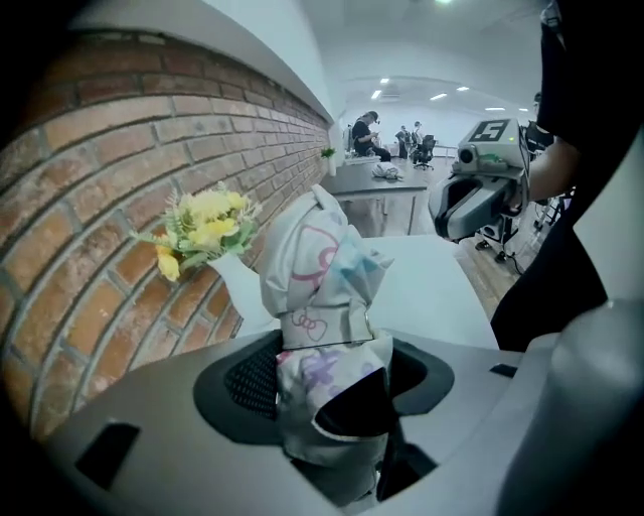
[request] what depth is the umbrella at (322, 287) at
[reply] Approximately 85 millimeters.
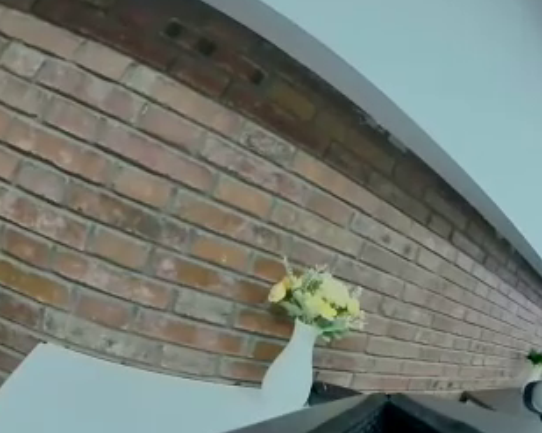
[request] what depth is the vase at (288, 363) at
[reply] Approximately 492 millimeters.
